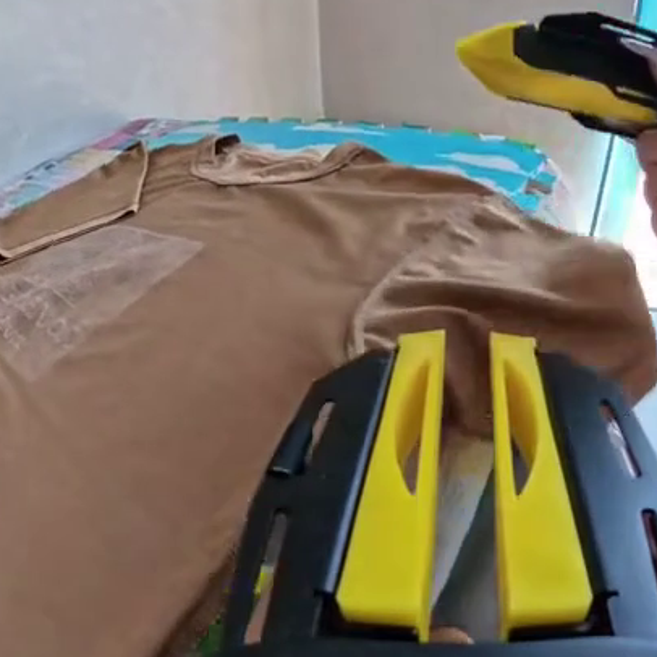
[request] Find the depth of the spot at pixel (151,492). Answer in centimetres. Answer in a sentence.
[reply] The distance from the camera to the spot at pixel (151,492) is 21.9 cm.
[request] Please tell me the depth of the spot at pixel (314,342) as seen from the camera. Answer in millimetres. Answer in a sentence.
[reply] The spot at pixel (314,342) appears at a camera distance of 290 mm.
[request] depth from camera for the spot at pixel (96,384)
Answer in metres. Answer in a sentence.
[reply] In this image, the depth of the spot at pixel (96,384) is roughly 0.287 m.
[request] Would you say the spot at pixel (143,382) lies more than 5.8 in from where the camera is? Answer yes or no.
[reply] yes
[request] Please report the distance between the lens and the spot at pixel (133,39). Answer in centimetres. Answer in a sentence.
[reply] From where the picture was taken, the spot at pixel (133,39) is about 98.5 cm away.
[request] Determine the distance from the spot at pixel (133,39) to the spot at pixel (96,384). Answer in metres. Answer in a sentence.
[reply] The vector from the spot at pixel (133,39) to the spot at pixel (96,384) has a length of 1.076 m.
